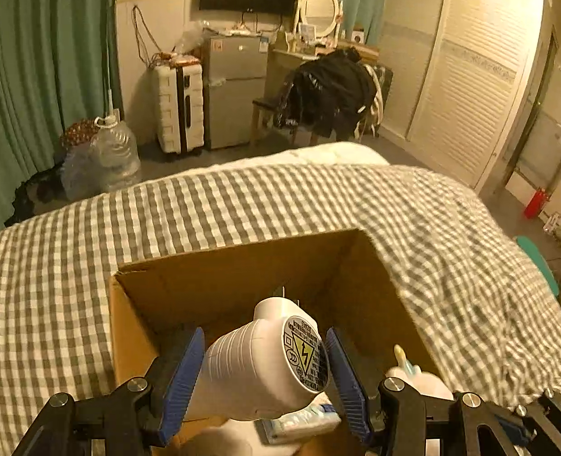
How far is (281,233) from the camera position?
0.35m

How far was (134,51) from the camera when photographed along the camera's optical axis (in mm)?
1405

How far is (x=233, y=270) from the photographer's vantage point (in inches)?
7.72

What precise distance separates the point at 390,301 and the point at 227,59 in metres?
1.76

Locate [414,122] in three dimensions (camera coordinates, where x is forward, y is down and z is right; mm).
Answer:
(2214, -993, 1237)

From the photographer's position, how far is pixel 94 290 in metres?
0.24

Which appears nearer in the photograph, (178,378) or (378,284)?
(178,378)

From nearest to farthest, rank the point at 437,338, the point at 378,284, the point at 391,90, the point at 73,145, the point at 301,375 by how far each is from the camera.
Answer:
the point at 301,375 < the point at 378,284 < the point at 437,338 < the point at 73,145 < the point at 391,90

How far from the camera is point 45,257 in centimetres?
24.8

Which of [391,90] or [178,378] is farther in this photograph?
[391,90]

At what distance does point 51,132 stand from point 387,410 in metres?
2.29

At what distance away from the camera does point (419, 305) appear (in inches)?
12.01

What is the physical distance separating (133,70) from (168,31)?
359 mm

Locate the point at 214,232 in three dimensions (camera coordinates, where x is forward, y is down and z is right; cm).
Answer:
(32.9, 0.5, -8.0)

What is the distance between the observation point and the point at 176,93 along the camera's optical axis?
138.4 cm

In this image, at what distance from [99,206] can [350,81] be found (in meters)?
1.18

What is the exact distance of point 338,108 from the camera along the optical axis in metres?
1.19
